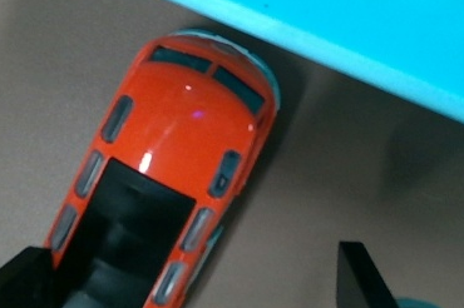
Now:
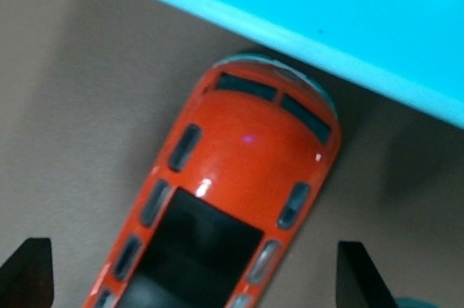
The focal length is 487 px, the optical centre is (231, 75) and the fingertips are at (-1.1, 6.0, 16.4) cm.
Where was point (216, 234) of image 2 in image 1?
[150, 203]
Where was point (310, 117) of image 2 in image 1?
[243, 88]
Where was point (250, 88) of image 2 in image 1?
[184, 60]
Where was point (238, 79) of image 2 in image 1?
[173, 52]
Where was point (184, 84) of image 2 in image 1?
[130, 61]
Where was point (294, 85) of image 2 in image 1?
[230, 58]
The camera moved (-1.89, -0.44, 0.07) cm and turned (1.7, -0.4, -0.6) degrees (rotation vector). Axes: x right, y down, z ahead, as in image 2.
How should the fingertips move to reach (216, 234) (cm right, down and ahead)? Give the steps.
In image 1: (150, 203)
Lens distortion: small
Corrected for the turn = (150, 203) rotated by (-1.7, 0.4, 0.6) degrees = (151, 218)
Shift in x = 151 − 216 = -65 px
Pixels from centre = 151 − 231 = -80 px
Depth = (focal length × move right − pixels from centre × move ahead) ÷ shift = (487 × (-1.89) − (-80) × 0.07) ÷ (-65) = (-920.43 − (-5.6)) ÷ (-65) = -914.83 ÷ (-65) = 14.1 cm
Right of the camera = (x − centre x) × depth ÷ focal length = (216 − 231) × 14.1 ÷ 487 = -0.4 cm
Down from the camera = (y − centre y) × depth ÷ focal length = (234 − 75) × 14.1 ÷ 487 = 4.6 cm
Offset = (right, down, depth) − fingertips = (-0.4, 4.6, 14.1) − (-1.1, 6.0, 16.4) = (0.7, -1.4, -2.3) cm
Would the fingertips close on that exact spot? maybe
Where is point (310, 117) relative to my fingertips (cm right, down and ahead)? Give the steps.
In image 1: (243, 88)
Lens distortion: small
Corrected for the turn = (243, 88) rotated by (-1.7, 0.4, 0.6) degrees = (246, 103)
Shift in x = 246 − 310 = -64 px
Pixels from centre = 246 − 231 = 15 px
Depth = (focal length × move right − pixels from centre × move ahead) ÷ shift = (487 × (-1.89) − 15 × 0.07) ÷ (-64) = (-920.43 − 1.05) ÷ (-64) = -921.48 ÷ (-64) = 14.4 cm
Right of the camera = (x − centre x) × depth ÷ focal length = (310 − 231) × 14.4 ÷ 487 = 2.3 cm
Down from the camera = (y − centre y) × depth ÷ focal length = (117 − 75) × 14.4 ÷ 487 = 1.2 cm
Offset = (right, down, depth) − fingertips = (2.3, 1.2, 14.4) − (-1.1, 6.0, 16.4) = (3.4, -4.8, -2.0) cm
Would the fingertips close on that exact spot? no
